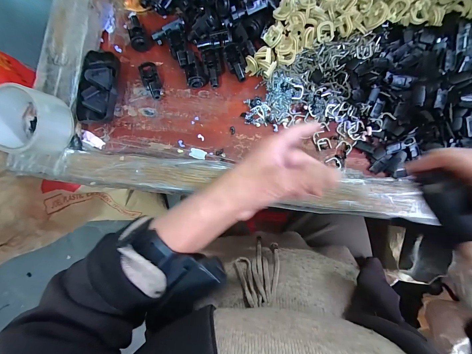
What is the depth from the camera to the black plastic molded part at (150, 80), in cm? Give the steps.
Edge pixels: (145, 62), (157, 99)
True span across the line of sight ≈ 5.9 cm
Span in pixels = √((157 − 145)² + (99 − 62)²) = 39 px
Focal length ≈ 220 px
Distance from the camera = focal length × true span ÷ span in pixels = 220 × 5.9 ÷ 39 = 33.3 cm
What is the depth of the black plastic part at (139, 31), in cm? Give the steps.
Edge pixels: (130, 14), (148, 50)
True span across the line of sight ≈ 6.2 cm
Span in pixels = √((148 − 130)² + (50 − 14)²) = 40 px
Distance from the camera = focal length × true span ÷ span in pixels = 220 × 6.2 ÷ 40 = 34.1 cm
